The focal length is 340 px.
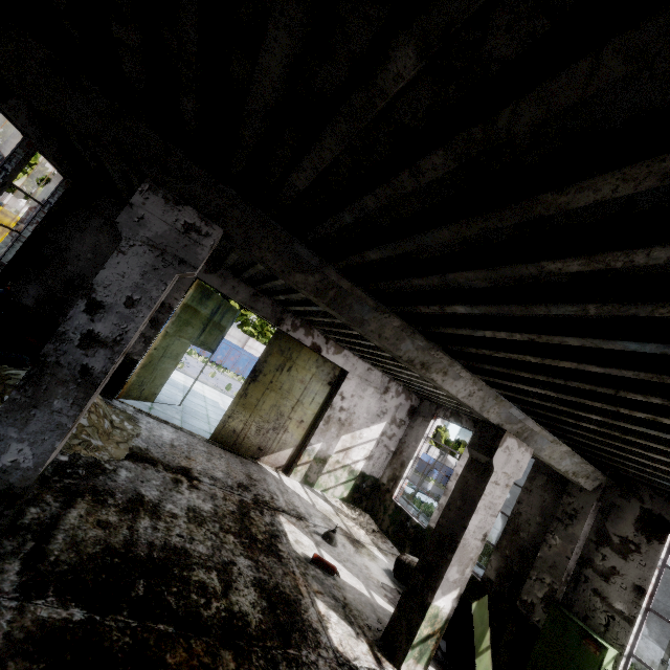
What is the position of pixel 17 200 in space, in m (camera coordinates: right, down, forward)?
(-26.70, -11.31, 28.16)

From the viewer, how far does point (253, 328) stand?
44000 mm

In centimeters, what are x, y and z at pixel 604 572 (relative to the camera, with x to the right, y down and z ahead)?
(500, 440, 621)

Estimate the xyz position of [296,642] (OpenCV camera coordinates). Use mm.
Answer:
(-504, 4052, 4418)

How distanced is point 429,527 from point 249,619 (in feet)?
21.8

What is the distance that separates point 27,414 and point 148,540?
2716 mm

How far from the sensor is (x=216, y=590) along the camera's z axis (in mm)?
4484

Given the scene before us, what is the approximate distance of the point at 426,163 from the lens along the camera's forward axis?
201cm

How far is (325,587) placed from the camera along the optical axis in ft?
19.6

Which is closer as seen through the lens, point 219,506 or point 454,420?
point 219,506

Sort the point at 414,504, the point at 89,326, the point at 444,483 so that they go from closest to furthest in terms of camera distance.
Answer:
the point at 89,326, the point at 414,504, the point at 444,483

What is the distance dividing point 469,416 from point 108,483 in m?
9.32

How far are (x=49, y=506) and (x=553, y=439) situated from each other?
769cm

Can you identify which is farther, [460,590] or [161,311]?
[161,311]

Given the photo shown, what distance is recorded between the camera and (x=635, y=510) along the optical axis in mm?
6324

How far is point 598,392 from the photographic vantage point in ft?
13.0

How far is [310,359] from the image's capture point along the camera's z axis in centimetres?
1100

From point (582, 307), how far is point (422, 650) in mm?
5709

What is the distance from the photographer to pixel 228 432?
399 inches

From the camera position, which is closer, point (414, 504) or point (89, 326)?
point (89, 326)

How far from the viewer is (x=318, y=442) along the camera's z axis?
36.2ft

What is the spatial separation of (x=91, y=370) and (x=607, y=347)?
4.59 meters

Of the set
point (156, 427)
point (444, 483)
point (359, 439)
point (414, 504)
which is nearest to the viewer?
point (156, 427)
